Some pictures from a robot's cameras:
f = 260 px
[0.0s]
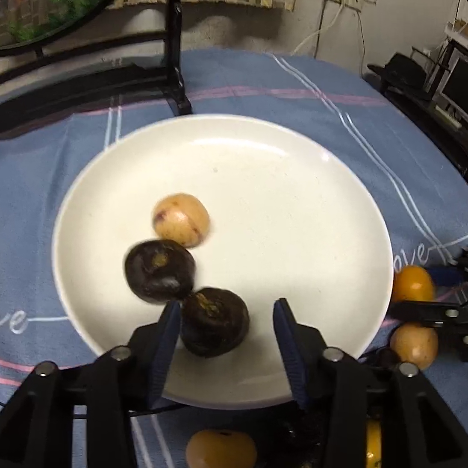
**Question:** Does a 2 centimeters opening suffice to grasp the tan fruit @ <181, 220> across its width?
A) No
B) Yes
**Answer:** A) No

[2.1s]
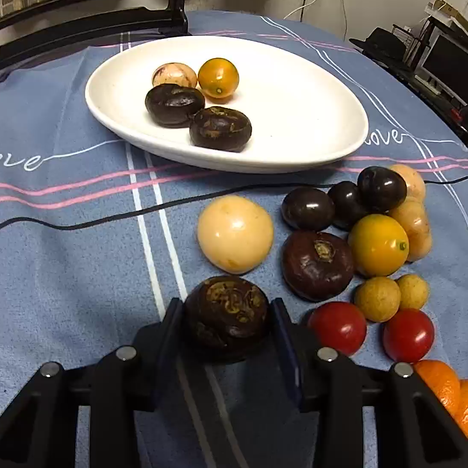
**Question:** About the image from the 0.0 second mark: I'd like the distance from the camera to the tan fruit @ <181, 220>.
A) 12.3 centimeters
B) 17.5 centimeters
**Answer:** B) 17.5 centimeters

